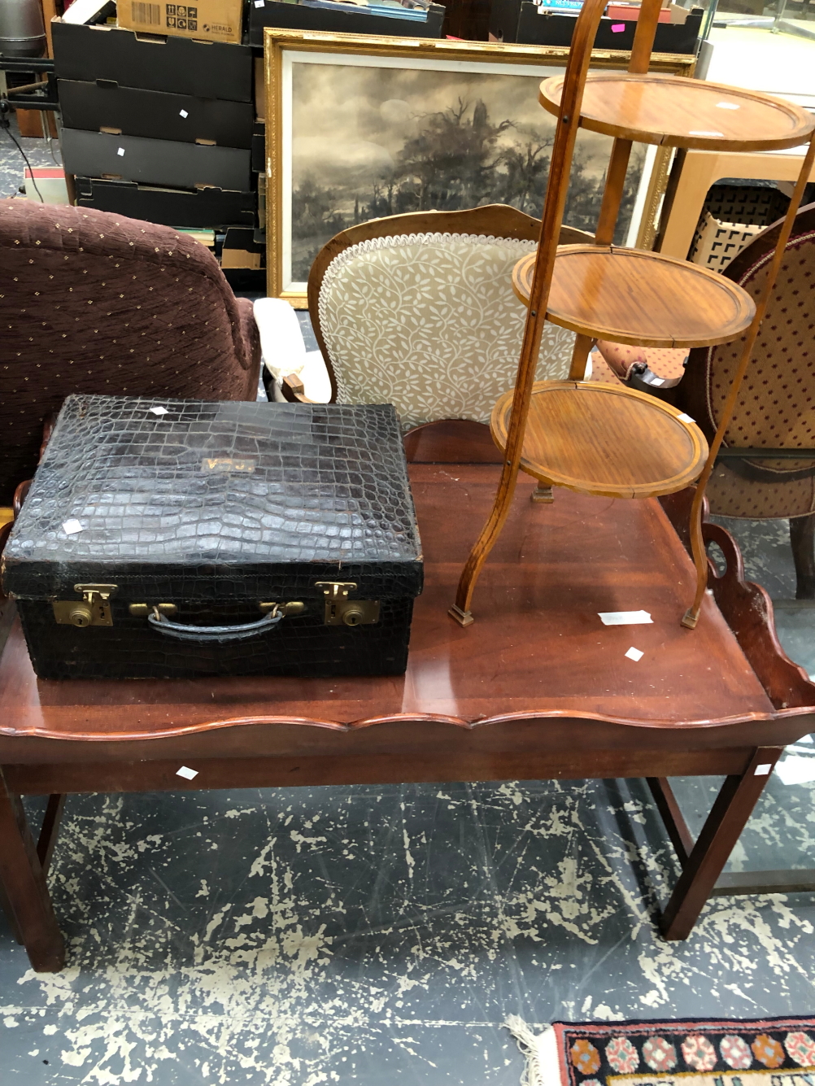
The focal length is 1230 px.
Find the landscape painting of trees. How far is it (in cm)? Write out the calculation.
Position in the image: (428, 149)
Endpoints: (291, 149), (642, 152)
Apparent span = sqrt((642 - 291)^2 + (152 - 149)^2) = 351 px
Physical span ≈ 81.9 cm
Distance = focal length * physical span / apparent span = 1230 * 81.9 / 351 = 287.0 cm
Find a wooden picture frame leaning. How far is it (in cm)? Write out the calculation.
Position in the image: (394, 115)
Endpoints: (267, 151), (690, 73)
Apparent span = sqrt((690 - 267)^2 + (151 - 73)^2) = 430 px
Physical span ≈ 98.5 cm
Distance = focal length * physical span / apparent span = 1230 * 98.5 / 430 = 281.8 cm
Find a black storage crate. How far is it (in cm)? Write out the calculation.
Position in the image: (153, 62)
Endpoints: (55, 47), (250, 77)
Apparent span = sqrt((250 - 55)^2 + (77 - 47)^2) = 197 px
Physical span ≈ 43.6 cm
Distance = focal length * physical span / apparent span = 1230 * 43.6 / 197 = 272.2 cm
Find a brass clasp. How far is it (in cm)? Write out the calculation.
Position in the image: (86, 606)
Endpoints: (54, 617), (117, 587)
Apparent span = sqrt((117 - 54)^2 + (617 - 587)^2) = 70 px
Physical span ≈ 8.5 cm
Distance = focal length * physical span / apparent span = 1230 * 8.5 / 70 = 149.4 cm
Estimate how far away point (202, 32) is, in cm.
270.6
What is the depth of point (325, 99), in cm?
275.7
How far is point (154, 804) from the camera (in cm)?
188.2
